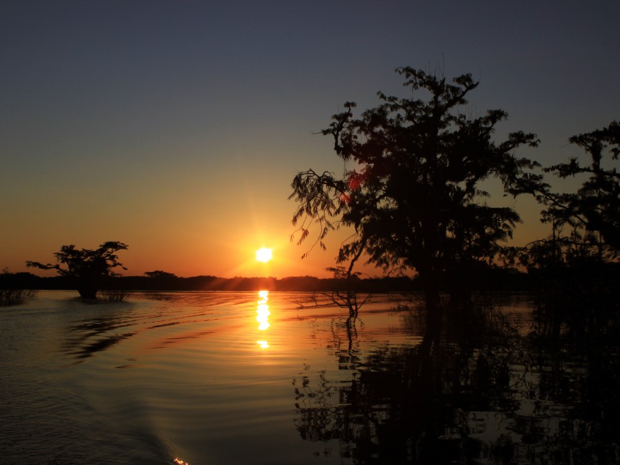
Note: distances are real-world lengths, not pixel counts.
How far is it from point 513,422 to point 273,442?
11.6 feet

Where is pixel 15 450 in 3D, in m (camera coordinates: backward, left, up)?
(-6.14, 3.78, -2.79)

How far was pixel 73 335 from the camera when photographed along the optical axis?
67.2 ft

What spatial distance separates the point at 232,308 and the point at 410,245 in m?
20.2

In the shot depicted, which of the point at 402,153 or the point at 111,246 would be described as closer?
the point at 402,153

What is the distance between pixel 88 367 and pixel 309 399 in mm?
7014

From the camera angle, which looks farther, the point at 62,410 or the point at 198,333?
the point at 198,333

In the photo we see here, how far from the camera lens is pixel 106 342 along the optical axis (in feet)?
60.1

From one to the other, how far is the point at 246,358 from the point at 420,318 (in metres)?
14.9

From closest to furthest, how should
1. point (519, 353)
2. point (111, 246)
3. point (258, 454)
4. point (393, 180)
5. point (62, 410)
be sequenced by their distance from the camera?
point (258, 454)
point (62, 410)
point (519, 353)
point (393, 180)
point (111, 246)

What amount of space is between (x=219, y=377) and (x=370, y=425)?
5.05 metres

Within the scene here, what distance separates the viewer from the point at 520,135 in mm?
27494

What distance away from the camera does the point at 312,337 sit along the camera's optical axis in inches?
748

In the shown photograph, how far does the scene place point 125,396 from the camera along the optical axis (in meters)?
9.53

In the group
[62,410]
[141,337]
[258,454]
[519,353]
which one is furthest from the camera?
[141,337]

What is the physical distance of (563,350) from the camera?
13.8 m

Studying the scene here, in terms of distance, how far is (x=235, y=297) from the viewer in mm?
68213

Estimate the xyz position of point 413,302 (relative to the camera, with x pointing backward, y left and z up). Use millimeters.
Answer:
(-41252, -8697, -5878)

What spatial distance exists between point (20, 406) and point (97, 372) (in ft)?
12.2

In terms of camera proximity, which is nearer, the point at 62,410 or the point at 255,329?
the point at 62,410

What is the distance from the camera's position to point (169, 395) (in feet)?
31.2

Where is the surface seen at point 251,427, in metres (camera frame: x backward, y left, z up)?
(-7.21, 0.87, -2.90)

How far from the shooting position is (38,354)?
14722 millimetres
